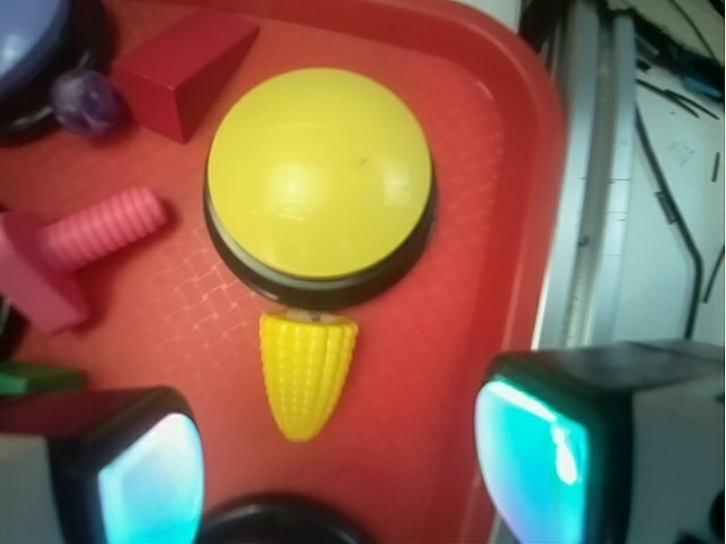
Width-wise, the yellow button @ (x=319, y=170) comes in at 69 millimetres.
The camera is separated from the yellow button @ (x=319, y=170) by 114 millimetres.
